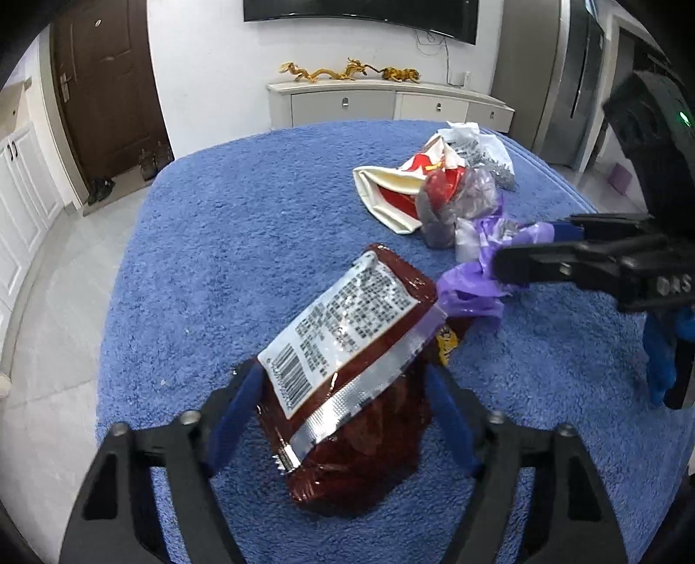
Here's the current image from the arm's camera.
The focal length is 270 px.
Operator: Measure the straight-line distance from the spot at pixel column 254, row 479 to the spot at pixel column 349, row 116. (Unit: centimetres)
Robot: 147.5 centimetres
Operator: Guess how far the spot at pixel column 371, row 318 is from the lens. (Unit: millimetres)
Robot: 111 millimetres
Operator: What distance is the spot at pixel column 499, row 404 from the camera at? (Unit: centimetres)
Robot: 11.5 centimetres
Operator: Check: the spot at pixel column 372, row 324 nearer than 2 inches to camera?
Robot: No
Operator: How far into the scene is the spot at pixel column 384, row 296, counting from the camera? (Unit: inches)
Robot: 4.7 inches
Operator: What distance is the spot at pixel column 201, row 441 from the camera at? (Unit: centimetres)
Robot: 6.3 centimetres
